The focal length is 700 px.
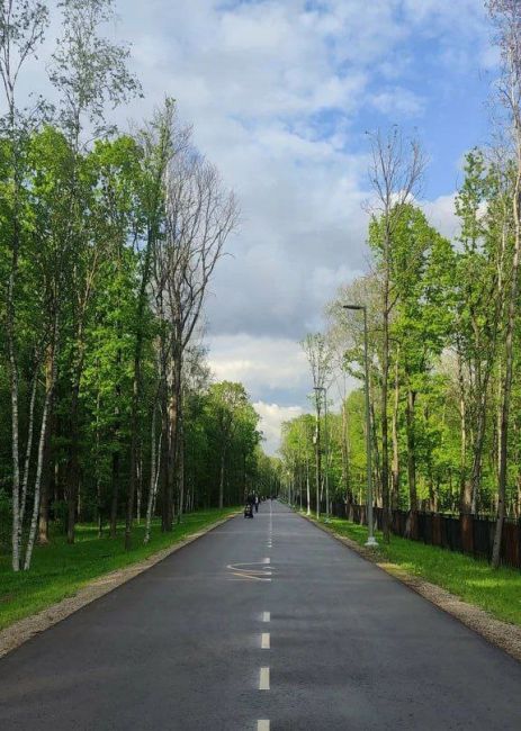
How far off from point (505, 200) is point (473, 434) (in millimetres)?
17920

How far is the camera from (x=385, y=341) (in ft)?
95.1

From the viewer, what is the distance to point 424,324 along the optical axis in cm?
3438

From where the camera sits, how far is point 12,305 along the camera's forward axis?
2053 cm

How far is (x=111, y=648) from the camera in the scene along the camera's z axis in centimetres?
873

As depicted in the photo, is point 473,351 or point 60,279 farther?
point 473,351

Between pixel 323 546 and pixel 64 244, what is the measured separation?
1456 cm

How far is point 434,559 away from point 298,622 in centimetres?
1292

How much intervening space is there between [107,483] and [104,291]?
11.3 metres

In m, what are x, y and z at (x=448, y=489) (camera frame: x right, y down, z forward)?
(18.50, 12.24, 68.62)

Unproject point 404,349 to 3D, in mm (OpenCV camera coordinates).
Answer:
(7367, -835, 35656)

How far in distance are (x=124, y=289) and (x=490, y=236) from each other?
16.4 meters

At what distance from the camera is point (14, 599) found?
14.0 m

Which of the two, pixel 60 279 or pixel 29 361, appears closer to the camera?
pixel 60 279

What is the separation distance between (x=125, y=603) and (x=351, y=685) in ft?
21.6

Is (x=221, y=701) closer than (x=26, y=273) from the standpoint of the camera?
Yes

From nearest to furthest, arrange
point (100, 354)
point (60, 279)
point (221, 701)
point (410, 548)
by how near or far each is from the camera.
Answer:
point (221, 701) < point (60, 279) < point (410, 548) < point (100, 354)

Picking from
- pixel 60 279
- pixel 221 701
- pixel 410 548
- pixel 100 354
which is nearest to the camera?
pixel 221 701

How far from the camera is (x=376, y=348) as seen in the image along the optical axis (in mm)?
38438

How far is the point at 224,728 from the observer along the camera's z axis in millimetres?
5664

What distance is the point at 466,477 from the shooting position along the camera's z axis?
40.1m

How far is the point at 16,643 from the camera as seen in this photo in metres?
9.13

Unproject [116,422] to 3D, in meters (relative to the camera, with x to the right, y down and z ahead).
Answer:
(-6.89, 2.72, 33.34)
